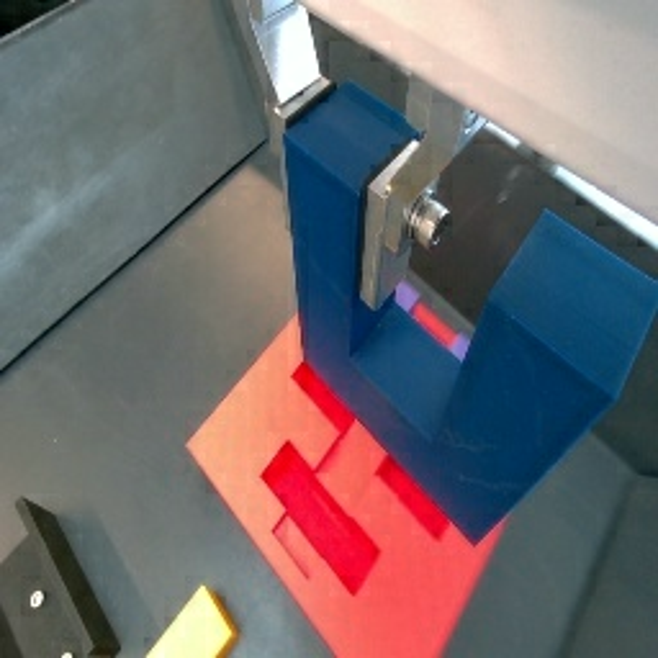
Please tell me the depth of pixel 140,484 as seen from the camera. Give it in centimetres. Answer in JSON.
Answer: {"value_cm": 38.8}
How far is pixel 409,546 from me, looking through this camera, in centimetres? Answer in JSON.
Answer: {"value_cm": 31.5}
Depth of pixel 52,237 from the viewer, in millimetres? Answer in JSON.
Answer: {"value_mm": 451}
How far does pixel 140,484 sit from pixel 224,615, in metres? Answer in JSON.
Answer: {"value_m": 0.132}
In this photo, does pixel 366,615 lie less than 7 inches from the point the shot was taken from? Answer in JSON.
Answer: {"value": false}
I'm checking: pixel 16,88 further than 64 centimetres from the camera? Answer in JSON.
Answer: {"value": false}
